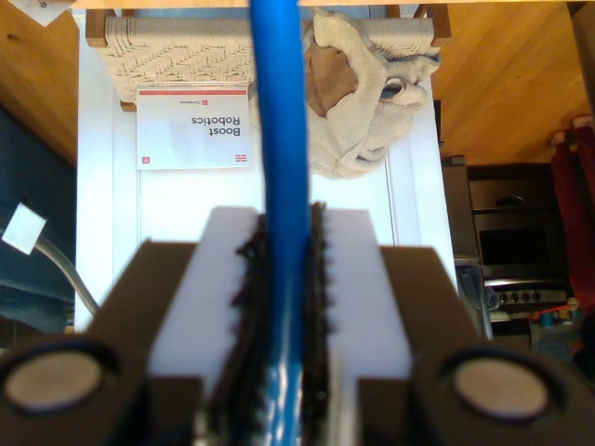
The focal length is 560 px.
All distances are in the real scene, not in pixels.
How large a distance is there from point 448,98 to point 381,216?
1272mm

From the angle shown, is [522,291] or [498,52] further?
[522,291]

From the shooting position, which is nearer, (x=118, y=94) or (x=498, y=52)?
(x=118, y=94)

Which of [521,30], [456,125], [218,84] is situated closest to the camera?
[218,84]

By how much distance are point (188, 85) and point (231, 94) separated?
4.71 inches

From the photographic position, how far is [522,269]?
3.802m

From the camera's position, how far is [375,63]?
54.59 inches

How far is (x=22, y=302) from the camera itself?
2683 mm

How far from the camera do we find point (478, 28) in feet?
7.330

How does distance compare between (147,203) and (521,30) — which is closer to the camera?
(147,203)

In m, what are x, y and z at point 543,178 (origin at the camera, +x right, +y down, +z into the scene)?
(1.638, -0.288, 3.905)

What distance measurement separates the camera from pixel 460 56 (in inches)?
95.51

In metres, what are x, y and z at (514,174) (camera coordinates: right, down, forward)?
(1.447, -0.322, 3.918)

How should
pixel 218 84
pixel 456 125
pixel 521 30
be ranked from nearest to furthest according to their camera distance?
pixel 218 84
pixel 521 30
pixel 456 125

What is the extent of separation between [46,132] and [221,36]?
1798 millimetres

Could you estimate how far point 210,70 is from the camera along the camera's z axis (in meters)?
1.469

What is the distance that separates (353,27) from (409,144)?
1.940ft

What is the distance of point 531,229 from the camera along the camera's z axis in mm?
3845

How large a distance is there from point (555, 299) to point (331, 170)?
2628mm

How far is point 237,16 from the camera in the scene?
138.0 centimetres

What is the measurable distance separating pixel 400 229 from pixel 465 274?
2.038m

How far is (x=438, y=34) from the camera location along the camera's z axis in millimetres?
1378

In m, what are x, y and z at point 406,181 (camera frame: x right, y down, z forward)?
(0.327, -0.126, 1.810)
